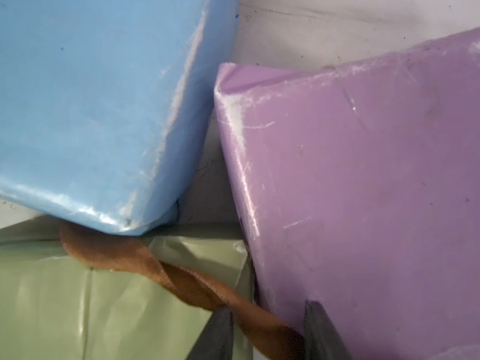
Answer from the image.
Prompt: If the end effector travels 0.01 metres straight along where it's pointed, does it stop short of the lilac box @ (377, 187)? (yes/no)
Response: yes

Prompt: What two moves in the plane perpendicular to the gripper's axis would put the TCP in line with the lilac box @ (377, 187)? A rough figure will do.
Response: Move the gripper 4 centimetres to the right and 4 centimetres up.

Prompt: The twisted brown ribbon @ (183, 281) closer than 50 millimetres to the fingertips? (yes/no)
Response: yes

